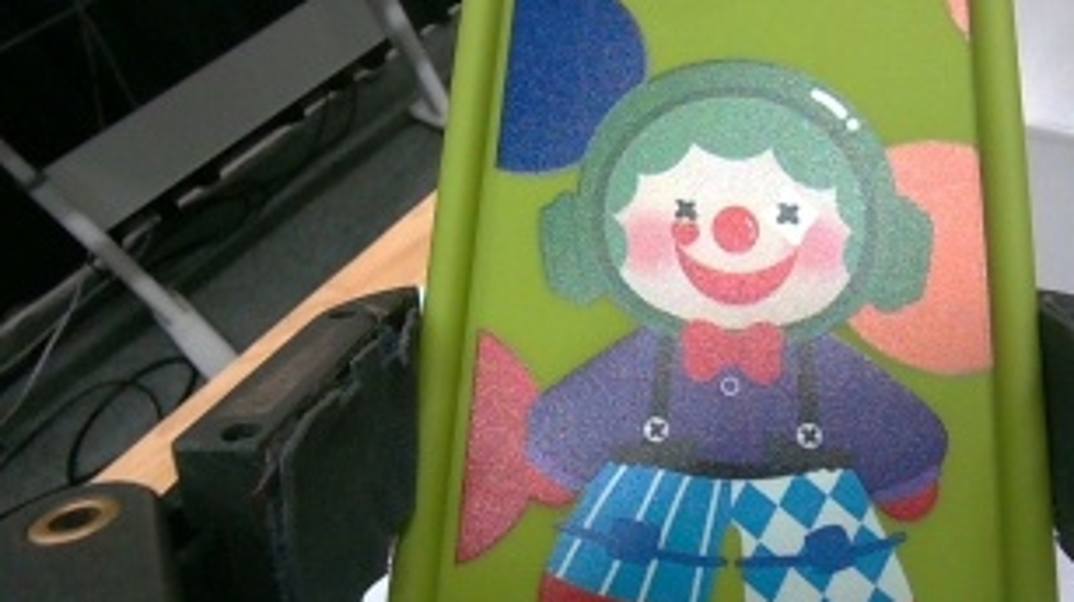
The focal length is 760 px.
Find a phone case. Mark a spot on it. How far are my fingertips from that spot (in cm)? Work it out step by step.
Where the fingertips would meet: pixel (712, 359), depth ≈ 11.4 cm
Phone case: pixel (725, 544), depth ≈ 8.1 cm
Forward = object depth − fingertip depth = 8.1 − 11.4 = -3.3 cm
Right of the fingertips ≈ -0.1 cm
Down from the fingertips ≈ 1.8 cm
Straight-line distance = √(forward² + right² + down²) = √((-3.3)² + (-0.1)² + 1.8²) = 3.8 cm
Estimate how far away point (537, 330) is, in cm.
8.8
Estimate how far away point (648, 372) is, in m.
0.086
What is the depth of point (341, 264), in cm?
162.4
